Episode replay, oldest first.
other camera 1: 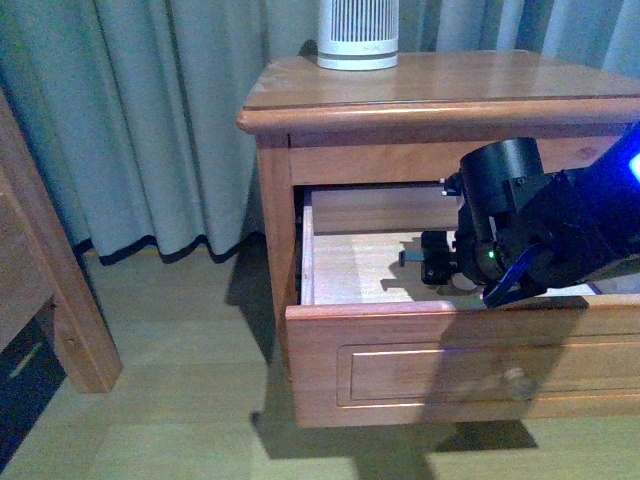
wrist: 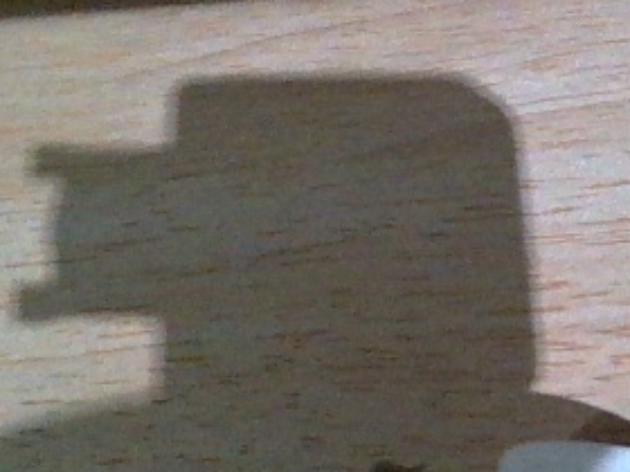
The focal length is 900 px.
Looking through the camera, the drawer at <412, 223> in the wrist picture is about 11.9 cm away.
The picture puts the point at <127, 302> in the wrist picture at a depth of 12.0 cm.
